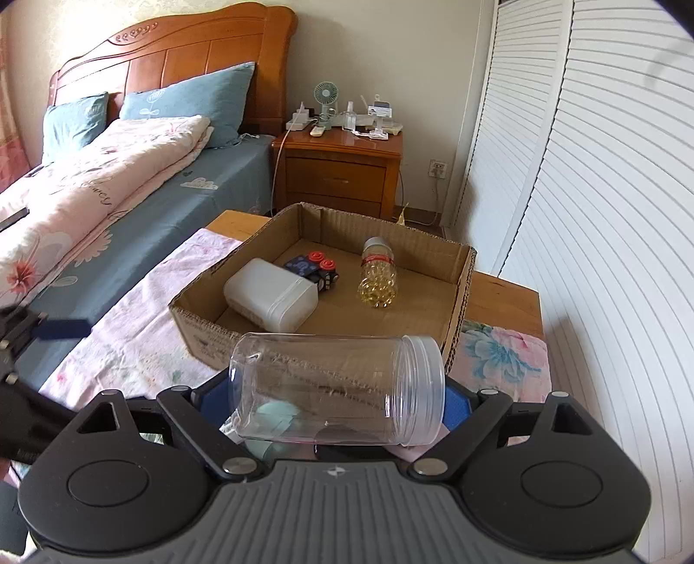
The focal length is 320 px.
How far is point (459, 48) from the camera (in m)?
0.998
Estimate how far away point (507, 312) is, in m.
0.394
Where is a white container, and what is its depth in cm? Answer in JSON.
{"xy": [268, 294], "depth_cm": 31.5}
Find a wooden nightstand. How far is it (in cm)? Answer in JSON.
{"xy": [338, 169], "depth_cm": 110.5}
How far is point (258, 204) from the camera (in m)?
1.112
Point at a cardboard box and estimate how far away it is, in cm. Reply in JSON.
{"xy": [434, 267], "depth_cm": 41.0}
